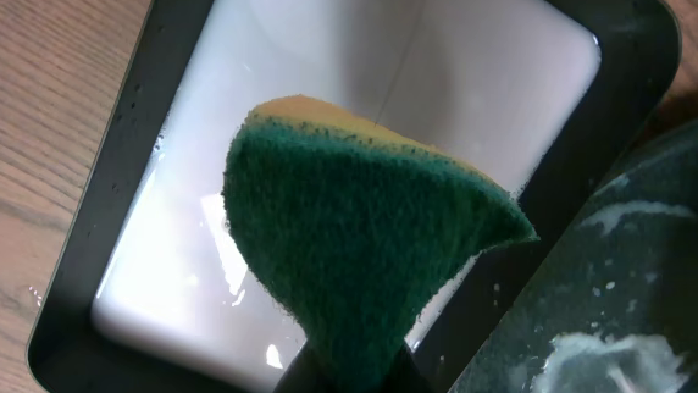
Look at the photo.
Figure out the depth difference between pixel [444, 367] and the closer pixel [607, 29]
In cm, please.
3.0 centimetres
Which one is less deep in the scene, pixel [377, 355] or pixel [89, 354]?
Pixel [377, 355]
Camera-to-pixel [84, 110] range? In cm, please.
18.5 centimetres
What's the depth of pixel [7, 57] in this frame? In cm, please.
17.6 centimetres
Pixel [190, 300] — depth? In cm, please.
21.2 centimetres
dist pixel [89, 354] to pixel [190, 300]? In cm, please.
5.5 centimetres
